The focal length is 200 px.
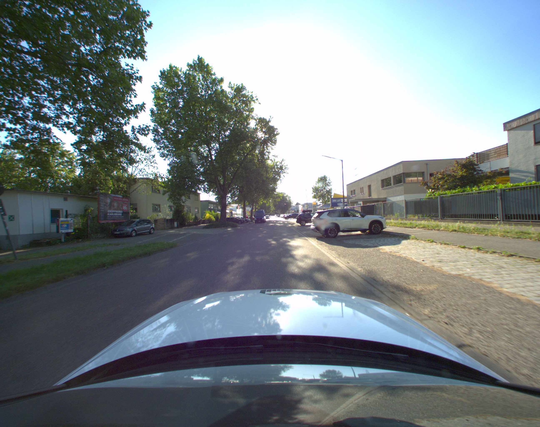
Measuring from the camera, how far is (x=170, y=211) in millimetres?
33430

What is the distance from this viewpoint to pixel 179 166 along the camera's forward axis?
77.7 ft

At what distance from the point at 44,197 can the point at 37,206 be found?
844 mm

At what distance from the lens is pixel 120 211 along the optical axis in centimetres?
1969

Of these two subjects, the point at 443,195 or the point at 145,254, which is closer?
the point at 145,254

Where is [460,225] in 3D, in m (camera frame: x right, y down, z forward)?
(10.72, 0.73, 11.63)

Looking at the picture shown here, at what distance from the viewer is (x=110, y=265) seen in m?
6.52

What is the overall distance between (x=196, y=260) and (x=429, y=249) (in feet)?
25.1

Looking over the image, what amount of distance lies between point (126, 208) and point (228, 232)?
1129cm

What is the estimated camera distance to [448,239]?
7.90 m

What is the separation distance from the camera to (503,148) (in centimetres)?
1742

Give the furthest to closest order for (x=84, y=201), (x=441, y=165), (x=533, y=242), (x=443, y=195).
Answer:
(x=441, y=165)
(x=84, y=201)
(x=443, y=195)
(x=533, y=242)

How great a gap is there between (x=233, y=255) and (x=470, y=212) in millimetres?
15882

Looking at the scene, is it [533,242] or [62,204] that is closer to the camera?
[533,242]

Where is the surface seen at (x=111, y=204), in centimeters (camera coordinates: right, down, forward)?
(-1497, -67, 1864)

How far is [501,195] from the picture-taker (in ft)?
37.5

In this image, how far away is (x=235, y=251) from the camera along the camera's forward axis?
304 inches

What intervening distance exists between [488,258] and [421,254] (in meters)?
1.40

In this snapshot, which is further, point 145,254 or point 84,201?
point 84,201

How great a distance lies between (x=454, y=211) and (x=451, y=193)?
4.97ft

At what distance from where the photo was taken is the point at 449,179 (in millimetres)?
16321

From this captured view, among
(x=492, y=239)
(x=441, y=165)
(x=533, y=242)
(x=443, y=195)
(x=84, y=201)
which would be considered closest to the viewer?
(x=533, y=242)

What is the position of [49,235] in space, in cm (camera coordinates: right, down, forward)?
(-1679, 172, 1511)
